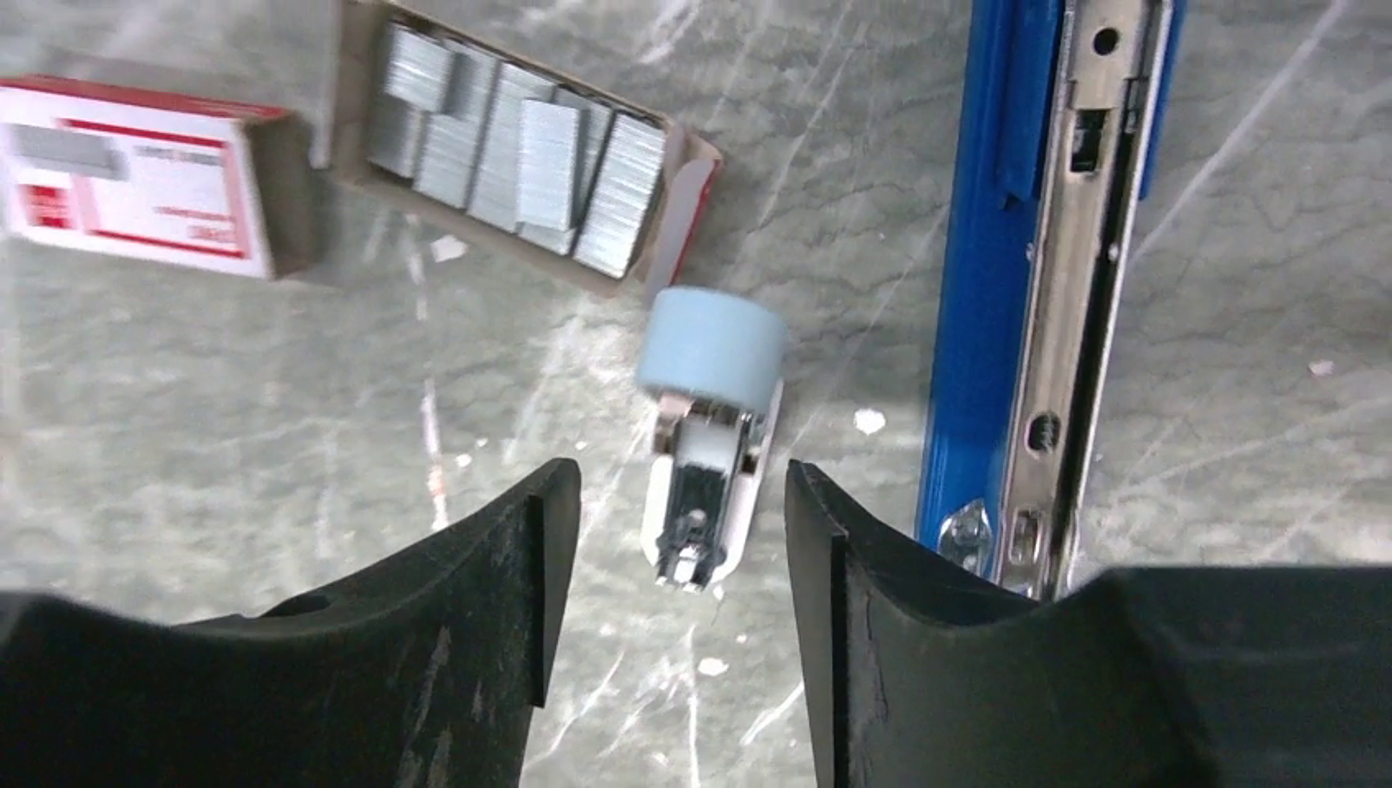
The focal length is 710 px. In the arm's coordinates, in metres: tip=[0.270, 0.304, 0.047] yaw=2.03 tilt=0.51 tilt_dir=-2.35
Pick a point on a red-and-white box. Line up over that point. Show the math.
Red-and-white box: at (156, 176)
Spot straight below the gripper: (700, 437)
Error right in the picture ≈ -0.127 m
Error up in the picture ≈ 0.058 m
Picture right, in the arm's axes = (cos(yaw), sin(yaw)) = (cos(2.03), sin(2.03)) = (-0.443, 0.896)
Picture up, in the arm's axes = (-sin(yaw), cos(yaw)) = (-0.896, -0.443)
Move = error right × picture right + error up × picture up = -0.127 × (-0.443, 0.896) + 0.058 × (-0.896, -0.443) = (0.004, -0.139) m
Target = tip + move = (0.270, 0.304) + (0.004, -0.139) = (0.274, 0.165) m
Distance to move = √(0.004² + (-0.139)²) = 0.139 m
Lined up already (within 0.02 m)? 0.139 ≥ 0.02, so no
